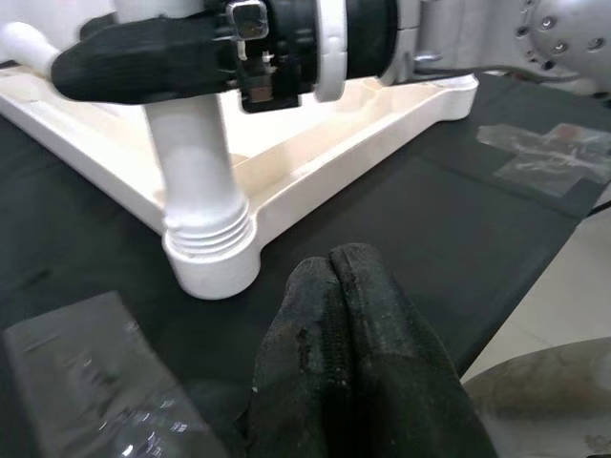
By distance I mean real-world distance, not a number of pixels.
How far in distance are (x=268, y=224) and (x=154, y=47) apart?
138 millimetres

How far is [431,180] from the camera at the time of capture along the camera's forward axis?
1.047 feet

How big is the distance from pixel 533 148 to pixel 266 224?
263 mm

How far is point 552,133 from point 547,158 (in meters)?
0.053

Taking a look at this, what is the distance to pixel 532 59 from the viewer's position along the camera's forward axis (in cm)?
16.1

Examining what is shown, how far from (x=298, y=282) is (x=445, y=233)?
21.3 cm

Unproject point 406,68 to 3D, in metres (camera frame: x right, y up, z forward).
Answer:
(0.039, 0.065, 0.160)

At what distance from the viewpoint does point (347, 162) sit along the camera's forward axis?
29.6 centimetres

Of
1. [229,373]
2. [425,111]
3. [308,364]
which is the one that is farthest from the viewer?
[425,111]

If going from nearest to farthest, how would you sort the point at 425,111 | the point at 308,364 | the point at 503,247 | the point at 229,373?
the point at 308,364
the point at 229,373
the point at 503,247
the point at 425,111

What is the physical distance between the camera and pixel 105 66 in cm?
12.6

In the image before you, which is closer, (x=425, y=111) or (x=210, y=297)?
(x=210, y=297)

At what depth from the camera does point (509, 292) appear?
233 mm

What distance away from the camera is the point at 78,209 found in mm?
289

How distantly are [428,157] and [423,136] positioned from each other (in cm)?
3.8

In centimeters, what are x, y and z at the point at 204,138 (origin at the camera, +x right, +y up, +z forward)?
(-4.6, 3.8, 16.8)

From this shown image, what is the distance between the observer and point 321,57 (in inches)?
5.57

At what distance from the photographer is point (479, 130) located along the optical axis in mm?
382

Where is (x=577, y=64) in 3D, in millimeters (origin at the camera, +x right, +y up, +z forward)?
(107, 65, 157)

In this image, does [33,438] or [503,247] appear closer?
[33,438]

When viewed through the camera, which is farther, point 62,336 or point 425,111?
point 425,111

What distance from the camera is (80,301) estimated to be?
22.0 cm

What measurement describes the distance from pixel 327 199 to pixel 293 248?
0.192 feet
